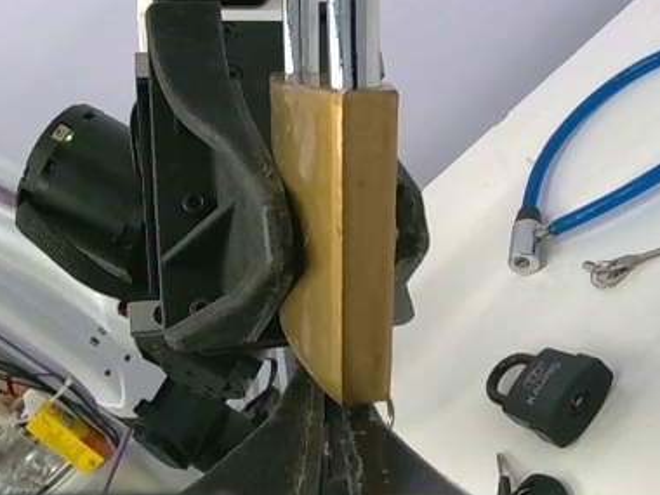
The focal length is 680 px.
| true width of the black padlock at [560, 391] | 5.2 centimetres. |
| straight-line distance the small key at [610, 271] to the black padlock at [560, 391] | 11.8 centimetres. |
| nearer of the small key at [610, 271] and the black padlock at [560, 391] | The black padlock. |
